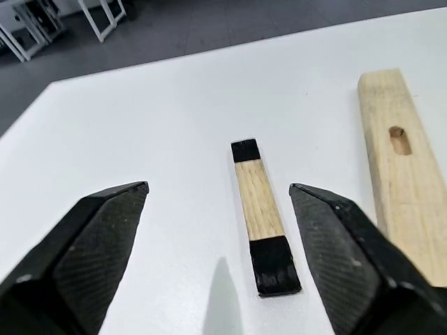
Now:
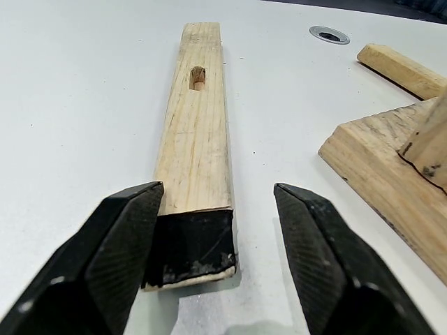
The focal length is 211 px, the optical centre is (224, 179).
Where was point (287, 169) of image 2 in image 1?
out of view
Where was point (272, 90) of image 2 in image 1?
out of view
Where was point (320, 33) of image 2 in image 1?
out of view
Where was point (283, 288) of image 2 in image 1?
out of view
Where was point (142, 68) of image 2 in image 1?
[313, 125]
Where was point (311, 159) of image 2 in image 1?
out of view
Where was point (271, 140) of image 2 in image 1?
out of view
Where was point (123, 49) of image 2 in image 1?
[290, 108]
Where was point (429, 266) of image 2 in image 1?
out of view
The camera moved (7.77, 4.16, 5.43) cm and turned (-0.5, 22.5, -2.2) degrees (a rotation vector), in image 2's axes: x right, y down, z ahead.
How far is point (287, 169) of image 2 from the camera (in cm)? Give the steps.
Same point in image 1: out of view, so can't triangulate
Depth ≈ 14.4 cm
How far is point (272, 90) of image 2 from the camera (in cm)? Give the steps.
Same point in image 1: out of view, so can't triangulate
Depth ≈ 20.0 cm
